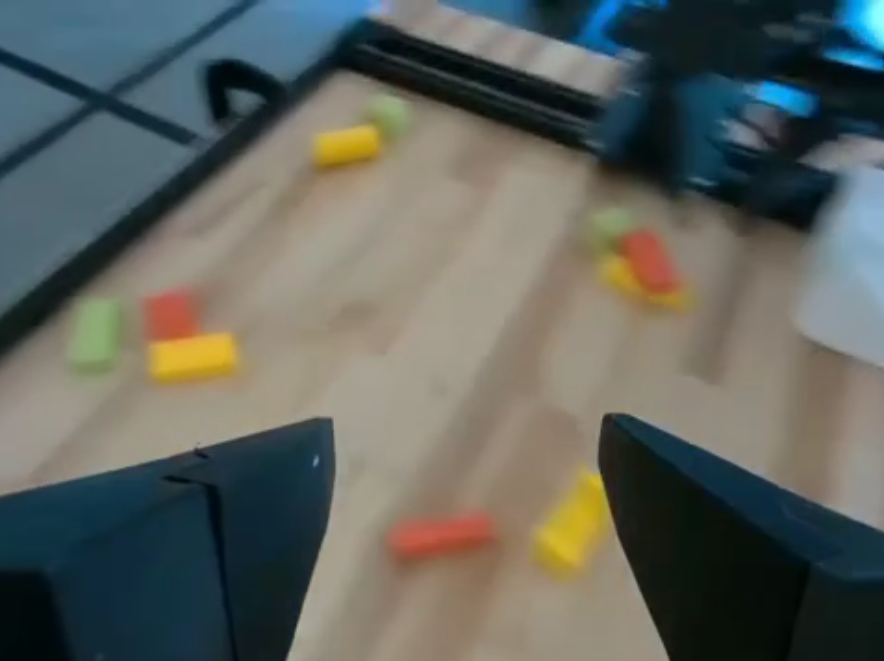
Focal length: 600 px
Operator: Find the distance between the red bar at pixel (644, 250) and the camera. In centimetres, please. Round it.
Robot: 50 centimeters
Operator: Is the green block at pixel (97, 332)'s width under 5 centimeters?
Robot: Yes
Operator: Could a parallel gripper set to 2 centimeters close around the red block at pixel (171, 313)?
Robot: No
